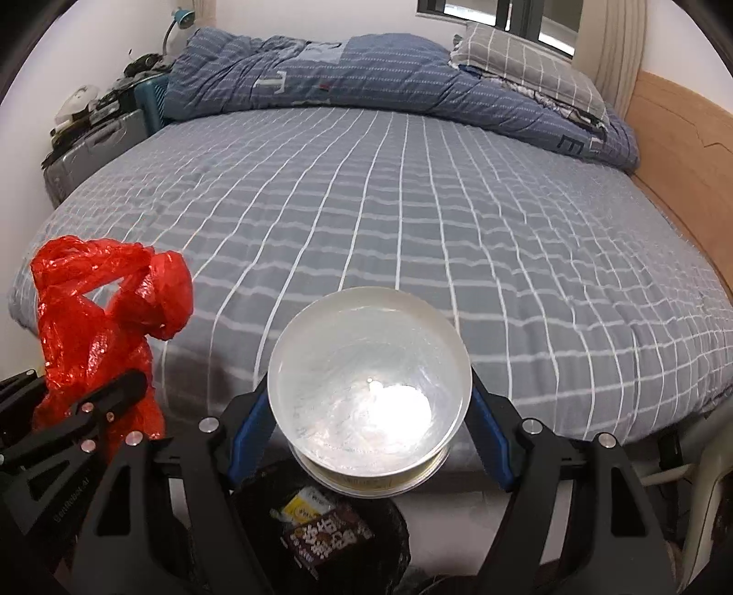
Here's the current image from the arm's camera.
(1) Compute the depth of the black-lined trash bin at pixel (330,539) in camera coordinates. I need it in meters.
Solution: Close to 0.374 m.
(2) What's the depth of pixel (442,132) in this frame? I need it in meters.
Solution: 0.679 m from the camera.
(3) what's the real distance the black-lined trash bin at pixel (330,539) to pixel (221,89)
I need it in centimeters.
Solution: Somewhere around 133.2 cm.
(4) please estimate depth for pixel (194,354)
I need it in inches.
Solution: I'd estimate 7.6 in.
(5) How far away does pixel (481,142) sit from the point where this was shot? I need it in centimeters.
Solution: Estimated at 66.2 cm.
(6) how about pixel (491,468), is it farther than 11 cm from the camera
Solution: no
